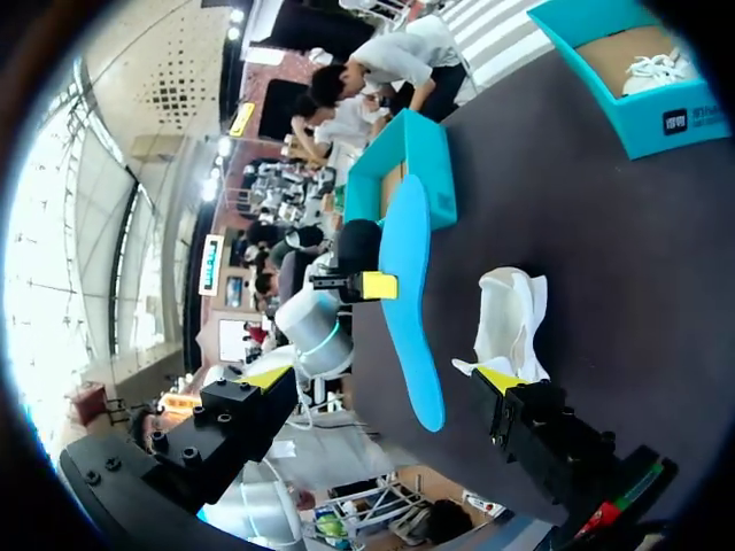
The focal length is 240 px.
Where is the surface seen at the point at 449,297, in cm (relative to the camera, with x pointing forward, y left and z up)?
(54.2, -15.2, -3.5)

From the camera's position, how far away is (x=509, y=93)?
0.370m

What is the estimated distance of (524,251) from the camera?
379 millimetres

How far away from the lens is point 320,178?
159.88 inches

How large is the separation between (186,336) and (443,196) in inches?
310.76

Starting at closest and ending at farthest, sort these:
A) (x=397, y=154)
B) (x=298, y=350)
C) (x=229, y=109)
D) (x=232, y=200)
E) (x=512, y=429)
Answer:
(x=512, y=429) → (x=298, y=350) → (x=397, y=154) → (x=229, y=109) → (x=232, y=200)

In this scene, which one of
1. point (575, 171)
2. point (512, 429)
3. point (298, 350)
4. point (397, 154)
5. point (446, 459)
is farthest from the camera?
point (397, 154)

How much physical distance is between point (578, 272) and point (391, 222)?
0.987ft

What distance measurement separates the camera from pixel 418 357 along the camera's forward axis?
21.6cm

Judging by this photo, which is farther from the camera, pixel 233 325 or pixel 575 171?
pixel 233 325

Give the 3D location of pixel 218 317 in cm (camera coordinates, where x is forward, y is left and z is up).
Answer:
(567.3, 468.2, -99.3)

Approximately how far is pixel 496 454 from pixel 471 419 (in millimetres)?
102

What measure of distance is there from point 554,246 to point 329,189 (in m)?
4.320

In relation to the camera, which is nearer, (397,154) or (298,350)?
(298,350)

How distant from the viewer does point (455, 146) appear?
0.536m

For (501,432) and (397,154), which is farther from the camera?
(397,154)

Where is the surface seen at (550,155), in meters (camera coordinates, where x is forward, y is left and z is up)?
(0.316, -0.303, 0.231)

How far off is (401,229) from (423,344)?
4.31 inches

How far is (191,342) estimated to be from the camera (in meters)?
5.374

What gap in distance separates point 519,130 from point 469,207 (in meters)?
0.217

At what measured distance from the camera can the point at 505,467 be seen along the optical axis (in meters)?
0.332

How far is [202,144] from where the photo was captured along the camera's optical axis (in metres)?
4.189

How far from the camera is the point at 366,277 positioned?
24.3 cm
